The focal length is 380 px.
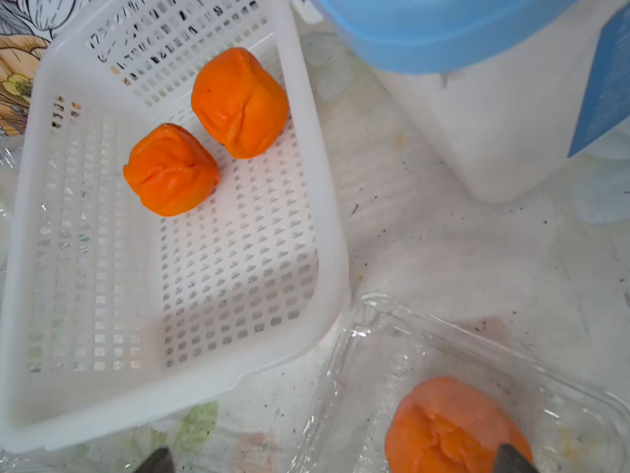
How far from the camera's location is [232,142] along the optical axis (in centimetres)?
30.3

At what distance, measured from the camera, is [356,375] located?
0.822ft

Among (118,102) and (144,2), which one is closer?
(144,2)

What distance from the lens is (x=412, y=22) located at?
87 mm

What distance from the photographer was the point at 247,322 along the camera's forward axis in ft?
0.984

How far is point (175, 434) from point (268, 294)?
13.2 cm

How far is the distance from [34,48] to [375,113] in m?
0.461

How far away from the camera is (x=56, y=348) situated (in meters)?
0.287

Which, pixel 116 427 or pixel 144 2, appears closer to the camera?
pixel 116 427

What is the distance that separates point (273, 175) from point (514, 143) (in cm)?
20.8

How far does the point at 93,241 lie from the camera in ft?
1.118

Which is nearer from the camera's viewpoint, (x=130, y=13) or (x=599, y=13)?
(x=599, y=13)

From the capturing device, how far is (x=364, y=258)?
0.271 m

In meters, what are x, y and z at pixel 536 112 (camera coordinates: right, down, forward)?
(0.089, -0.046, 0.148)

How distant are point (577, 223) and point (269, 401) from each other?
23.0 centimetres

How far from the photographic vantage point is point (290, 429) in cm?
26.3

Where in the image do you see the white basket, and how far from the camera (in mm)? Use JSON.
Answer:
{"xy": [178, 382], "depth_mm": 185}

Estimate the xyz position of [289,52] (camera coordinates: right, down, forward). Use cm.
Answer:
(-1.3, -9.4, 21.2)
